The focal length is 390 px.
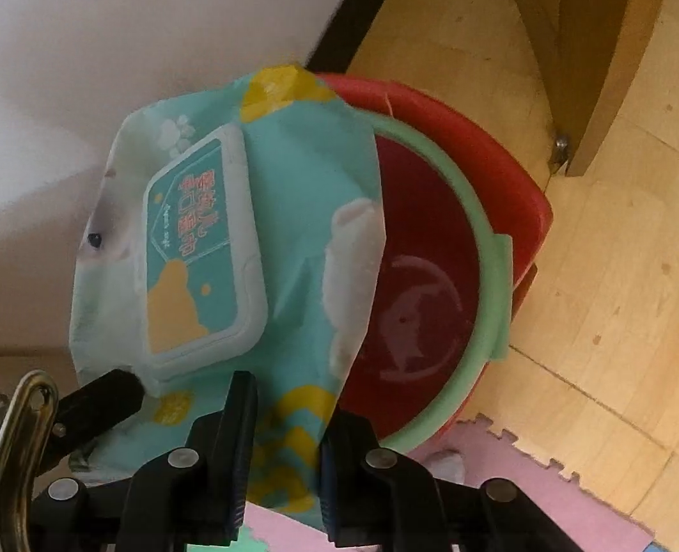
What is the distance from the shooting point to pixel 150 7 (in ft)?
1.299

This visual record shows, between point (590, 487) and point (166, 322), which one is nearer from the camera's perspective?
point (166, 322)

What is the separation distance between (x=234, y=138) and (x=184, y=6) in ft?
1.595

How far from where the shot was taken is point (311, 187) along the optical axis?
113mm

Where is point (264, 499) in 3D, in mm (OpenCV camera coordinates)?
(-20, 64, 98)

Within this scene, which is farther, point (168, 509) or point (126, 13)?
point (126, 13)

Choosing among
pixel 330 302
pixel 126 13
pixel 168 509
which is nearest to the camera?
pixel 168 509

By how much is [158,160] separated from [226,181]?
6.3cm

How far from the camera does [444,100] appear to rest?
2.236 feet

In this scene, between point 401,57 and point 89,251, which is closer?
point 89,251

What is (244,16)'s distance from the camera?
20.88 inches

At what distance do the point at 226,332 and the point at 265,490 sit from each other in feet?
0.156

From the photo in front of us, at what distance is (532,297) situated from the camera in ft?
1.992

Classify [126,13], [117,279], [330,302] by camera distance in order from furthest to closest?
[126,13], [117,279], [330,302]

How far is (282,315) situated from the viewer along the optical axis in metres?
0.106

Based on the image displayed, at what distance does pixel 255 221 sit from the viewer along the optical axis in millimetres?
117

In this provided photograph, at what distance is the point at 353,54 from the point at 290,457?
0.888 meters

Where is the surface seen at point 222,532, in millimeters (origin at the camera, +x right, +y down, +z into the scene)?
(-20, 48, 60)

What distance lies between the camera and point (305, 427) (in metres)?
0.095

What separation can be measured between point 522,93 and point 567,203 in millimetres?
219

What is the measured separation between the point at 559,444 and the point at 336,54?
2.862ft

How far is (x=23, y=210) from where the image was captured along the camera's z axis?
0.386 m

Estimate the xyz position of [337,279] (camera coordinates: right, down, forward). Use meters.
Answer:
(-0.001, 0.001, 0.100)
